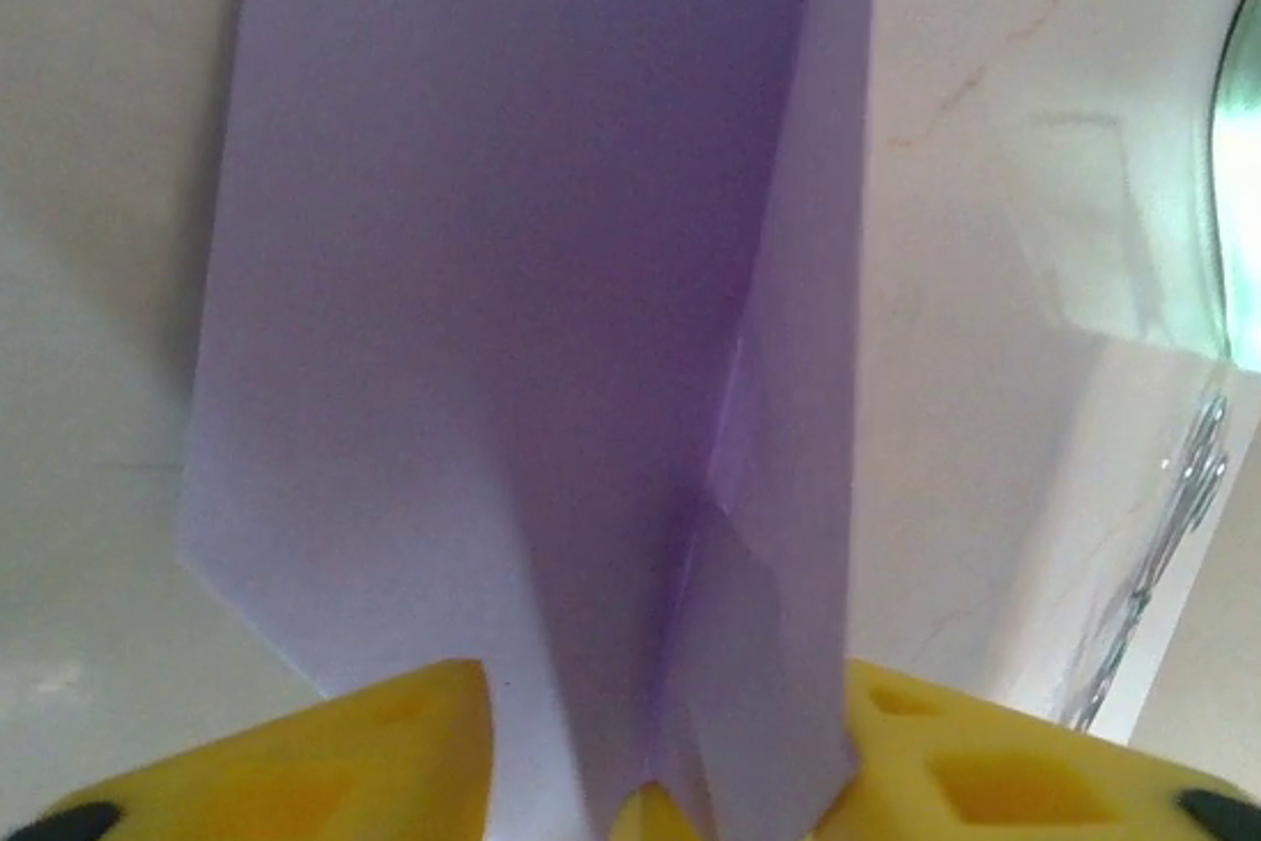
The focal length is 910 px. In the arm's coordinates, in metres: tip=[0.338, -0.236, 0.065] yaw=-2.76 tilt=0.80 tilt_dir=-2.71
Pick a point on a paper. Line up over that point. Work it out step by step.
Paper: at (508, 141)
Spot straight below the gripper: (405, 537)
Offset right in the image ≈ 0.021 m
Offset up in the image ≈ 0.050 m
Image right, in the arm's axes = (cos(yaw), sin(yaw)) = (cos(-2.76), sin(-2.76)) = (-0.928, -0.372)
Image up, in the arm's axes = (-sin(yaw), cos(yaw)) = (0.372, -0.928)
Move = offset right × image right + offset up × image up = 0.021 × (-0.928, -0.372) + 0.050 × (0.372, -0.928) = (-0.001, -0.054) m
Goal = tip + move = (0.338, -0.236) + (-0.001, -0.054) = (0.337, -0.290) m
Distance to move = √((-0.001)² + (-0.054)²) = 0.054 m
Lined up to begin with (within 0.02 m)? 0.054 ≥ 0.02, so no
